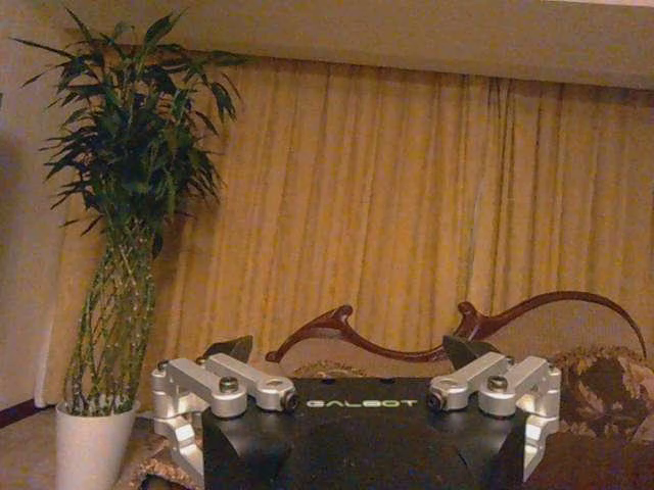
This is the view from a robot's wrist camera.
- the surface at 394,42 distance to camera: 215.4 cm.
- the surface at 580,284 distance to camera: 234.7 cm.
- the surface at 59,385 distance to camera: 235.9 cm.
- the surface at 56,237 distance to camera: 242.6 cm.
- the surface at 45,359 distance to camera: 242.0 cm.
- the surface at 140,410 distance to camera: 236.0 cm.
